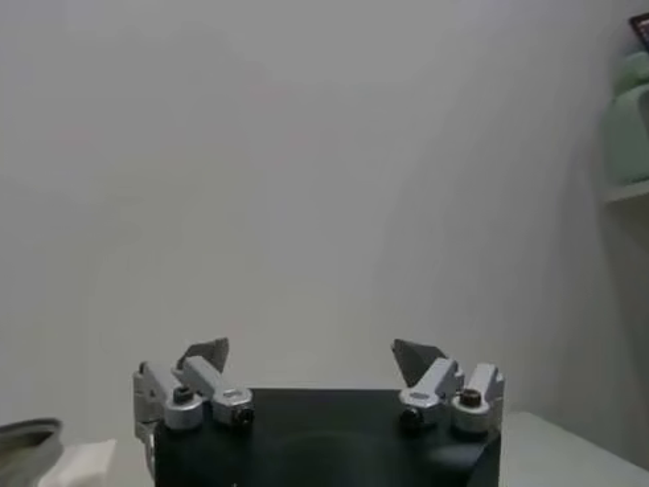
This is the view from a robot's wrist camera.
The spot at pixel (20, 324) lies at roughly 59 centimeters from the camera.
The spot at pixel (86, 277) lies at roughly 61 centimeters from the camera.
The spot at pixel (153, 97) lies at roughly 64 centimeters from the camera.
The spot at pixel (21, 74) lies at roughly 61 centimeters from the camera.
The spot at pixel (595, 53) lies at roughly 76 centimeters from the camera.
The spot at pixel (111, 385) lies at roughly 60 centimeters from the camera.
